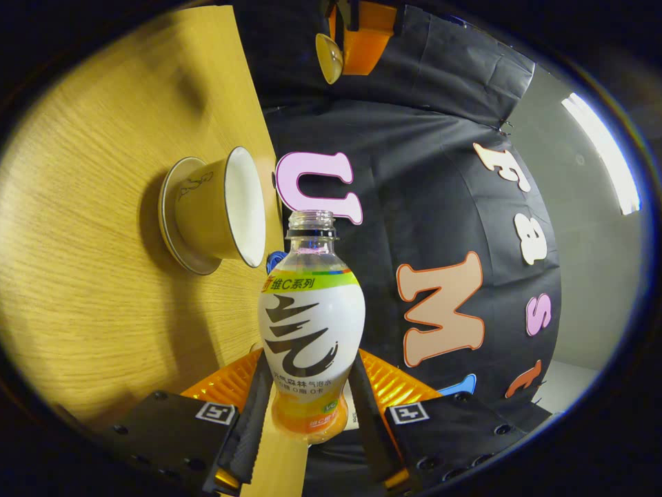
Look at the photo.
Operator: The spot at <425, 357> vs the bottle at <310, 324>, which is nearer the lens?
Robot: bottle at <310, 324>
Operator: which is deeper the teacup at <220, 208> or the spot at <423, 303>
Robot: spot at <423, 303>
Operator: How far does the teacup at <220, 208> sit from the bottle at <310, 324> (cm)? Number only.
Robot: 7.0
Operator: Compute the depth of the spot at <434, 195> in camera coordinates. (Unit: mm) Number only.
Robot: 733
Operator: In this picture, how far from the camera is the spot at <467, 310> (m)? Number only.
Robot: 0.645
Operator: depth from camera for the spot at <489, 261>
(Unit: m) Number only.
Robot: 0.691
